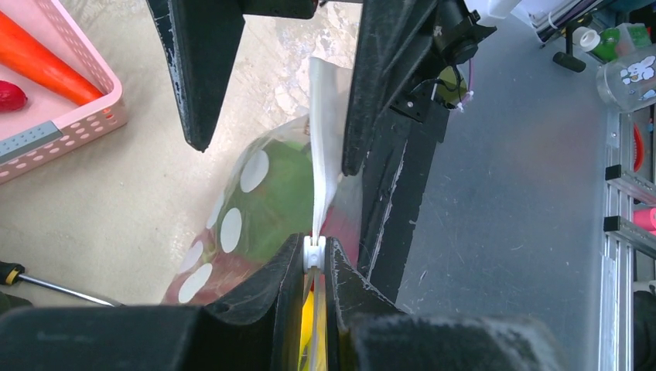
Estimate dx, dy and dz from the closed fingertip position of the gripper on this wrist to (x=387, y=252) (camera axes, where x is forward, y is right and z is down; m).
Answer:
(0.308, 0.082, 0.065)

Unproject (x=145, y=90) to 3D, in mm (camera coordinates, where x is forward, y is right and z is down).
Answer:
(398, -224, -116)

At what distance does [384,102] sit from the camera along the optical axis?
0.439 feet

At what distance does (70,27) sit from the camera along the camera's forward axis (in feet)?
1.023

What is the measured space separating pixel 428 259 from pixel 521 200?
0.731 feet

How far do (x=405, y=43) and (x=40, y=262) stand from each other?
1.299 ft

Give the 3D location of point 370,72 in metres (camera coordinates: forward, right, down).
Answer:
(0.114, 0.013, -0.039)

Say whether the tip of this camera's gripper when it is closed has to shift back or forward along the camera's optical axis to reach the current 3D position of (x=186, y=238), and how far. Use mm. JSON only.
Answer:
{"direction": "forward", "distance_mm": 229}

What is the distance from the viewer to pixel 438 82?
1.810 feet

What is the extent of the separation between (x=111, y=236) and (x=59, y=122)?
0.416 feet

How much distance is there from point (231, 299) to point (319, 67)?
9.8cm

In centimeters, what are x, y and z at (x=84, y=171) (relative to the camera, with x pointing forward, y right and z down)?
(35.6, -26.7, -1.6)

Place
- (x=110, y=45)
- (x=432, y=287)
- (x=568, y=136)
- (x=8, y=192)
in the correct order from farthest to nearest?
(x=568, y=136) → (x=432, y=287) → (x=110, y=45) → (x=8, y=192)

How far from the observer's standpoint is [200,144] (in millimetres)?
143

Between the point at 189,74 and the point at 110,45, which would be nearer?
the point at 189,74

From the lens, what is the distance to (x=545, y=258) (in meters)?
0.558

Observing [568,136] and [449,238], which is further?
[568,136]

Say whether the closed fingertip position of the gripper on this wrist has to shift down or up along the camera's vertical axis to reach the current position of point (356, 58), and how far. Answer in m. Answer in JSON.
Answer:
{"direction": "up", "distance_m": 0.068}

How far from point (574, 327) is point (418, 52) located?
2.008ft

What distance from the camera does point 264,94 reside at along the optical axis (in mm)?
453

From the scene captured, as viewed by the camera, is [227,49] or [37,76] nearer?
[227,49]

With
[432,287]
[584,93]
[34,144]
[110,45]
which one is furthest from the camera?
[584,93]

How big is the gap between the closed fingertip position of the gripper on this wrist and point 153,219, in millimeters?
293

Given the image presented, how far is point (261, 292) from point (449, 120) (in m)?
0.533

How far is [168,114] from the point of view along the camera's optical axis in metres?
0.402

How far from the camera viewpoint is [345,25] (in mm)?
529

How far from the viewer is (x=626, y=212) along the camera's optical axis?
66.5cm
